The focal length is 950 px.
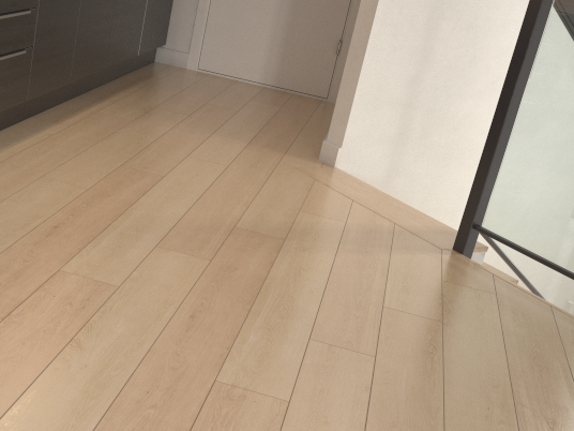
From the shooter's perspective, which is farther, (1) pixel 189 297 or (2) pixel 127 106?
(2) pixel 127 106

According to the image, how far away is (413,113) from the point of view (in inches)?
179

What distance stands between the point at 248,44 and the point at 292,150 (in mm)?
1576

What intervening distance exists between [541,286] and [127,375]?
2.31m

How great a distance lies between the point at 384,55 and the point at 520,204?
119cm

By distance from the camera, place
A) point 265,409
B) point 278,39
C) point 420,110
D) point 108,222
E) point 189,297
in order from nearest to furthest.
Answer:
point 265,409, point 189,297, point 108,222, point 420,110, point 278,39

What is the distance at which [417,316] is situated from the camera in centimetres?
288

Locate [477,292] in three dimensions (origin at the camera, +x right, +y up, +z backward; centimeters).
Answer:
(62, -25, -320)

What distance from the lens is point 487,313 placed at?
3035 millimetres

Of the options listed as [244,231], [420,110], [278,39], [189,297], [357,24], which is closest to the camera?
[189,297]

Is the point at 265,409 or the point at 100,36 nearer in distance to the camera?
the point at 265,409

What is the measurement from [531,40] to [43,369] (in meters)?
2.07

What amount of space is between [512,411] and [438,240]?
4.26 ft

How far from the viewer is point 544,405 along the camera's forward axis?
8.17 ft

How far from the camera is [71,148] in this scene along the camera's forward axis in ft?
12.3

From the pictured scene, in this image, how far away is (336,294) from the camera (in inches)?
114

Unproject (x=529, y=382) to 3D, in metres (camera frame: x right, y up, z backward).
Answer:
(0.65, -0.45, -2.61)

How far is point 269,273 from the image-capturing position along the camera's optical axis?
9.64ft

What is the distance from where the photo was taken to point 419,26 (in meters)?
4.36

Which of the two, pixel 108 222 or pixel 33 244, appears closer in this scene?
pixel 33 244

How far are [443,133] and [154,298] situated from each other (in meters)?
2.50

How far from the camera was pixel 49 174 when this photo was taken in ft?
11.1

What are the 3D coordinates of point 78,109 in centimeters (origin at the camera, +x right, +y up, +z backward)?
(-97, 49, -439)
